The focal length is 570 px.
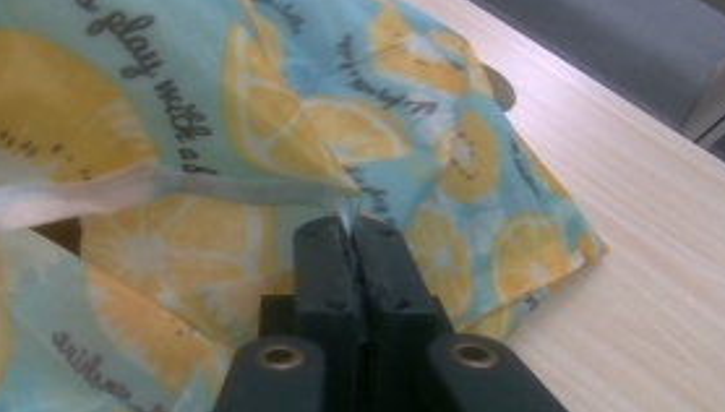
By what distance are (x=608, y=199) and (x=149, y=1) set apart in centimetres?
30.3

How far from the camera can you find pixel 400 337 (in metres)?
0.078

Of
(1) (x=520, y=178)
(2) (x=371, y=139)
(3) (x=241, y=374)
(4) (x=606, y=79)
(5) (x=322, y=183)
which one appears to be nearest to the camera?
(3) (x=241, y=374)

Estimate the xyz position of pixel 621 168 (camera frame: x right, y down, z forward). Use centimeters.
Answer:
(16.1, -2.3, 38.1)

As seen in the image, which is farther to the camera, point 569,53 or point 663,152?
point 569,53

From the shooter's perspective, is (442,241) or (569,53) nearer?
(442,241)

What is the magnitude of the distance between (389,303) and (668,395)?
0.845 ft

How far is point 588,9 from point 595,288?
6.105 ft

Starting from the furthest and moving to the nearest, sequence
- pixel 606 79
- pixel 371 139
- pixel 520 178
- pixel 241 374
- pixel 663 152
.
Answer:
pixel 606 79 > pixel 663 152 > pixel 520 178 > pixel 371 139 > pixel 241 374

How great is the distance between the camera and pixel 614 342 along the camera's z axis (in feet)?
0.958

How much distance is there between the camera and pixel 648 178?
0.382 m

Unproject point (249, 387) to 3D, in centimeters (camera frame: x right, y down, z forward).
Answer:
(-1.3, 2.0, 6.2)

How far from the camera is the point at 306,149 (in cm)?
13.2

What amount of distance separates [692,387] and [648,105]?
1596 millimetres

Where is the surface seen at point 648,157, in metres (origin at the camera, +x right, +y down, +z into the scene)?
(0.184, -0.031, 0.397)

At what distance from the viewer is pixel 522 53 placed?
1.405 ft

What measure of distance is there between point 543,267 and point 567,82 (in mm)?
200

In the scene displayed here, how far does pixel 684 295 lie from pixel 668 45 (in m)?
1.886

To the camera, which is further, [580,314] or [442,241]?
[580,314]

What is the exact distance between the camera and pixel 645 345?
0.977 ft

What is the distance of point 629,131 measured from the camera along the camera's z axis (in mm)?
409

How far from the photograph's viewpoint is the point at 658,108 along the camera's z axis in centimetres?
171.1

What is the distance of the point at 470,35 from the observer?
0.422m
